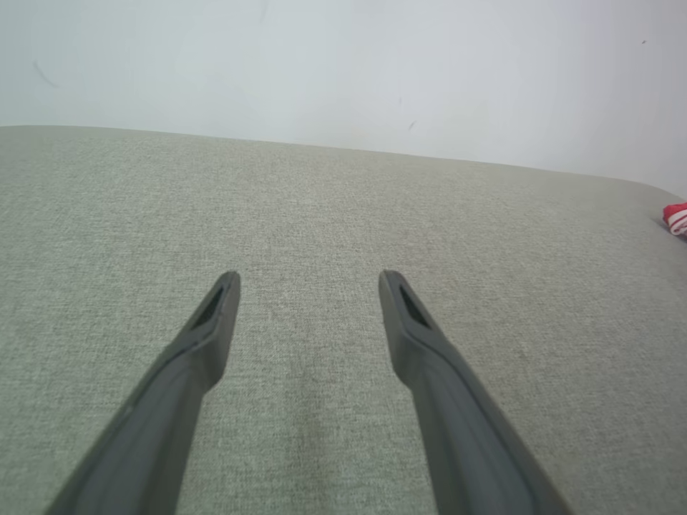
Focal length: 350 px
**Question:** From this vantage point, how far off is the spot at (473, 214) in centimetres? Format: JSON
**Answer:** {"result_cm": 30.6}

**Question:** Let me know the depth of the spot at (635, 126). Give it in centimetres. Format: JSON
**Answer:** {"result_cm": 66.6}

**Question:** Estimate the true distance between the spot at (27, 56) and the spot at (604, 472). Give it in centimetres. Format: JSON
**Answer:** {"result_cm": 66.6}

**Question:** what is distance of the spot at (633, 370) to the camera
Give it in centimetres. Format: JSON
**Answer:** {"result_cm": 20.6}

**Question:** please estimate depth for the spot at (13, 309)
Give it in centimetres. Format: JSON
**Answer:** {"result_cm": 14.4}

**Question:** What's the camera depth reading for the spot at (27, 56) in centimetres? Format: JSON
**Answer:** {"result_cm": 38.9}

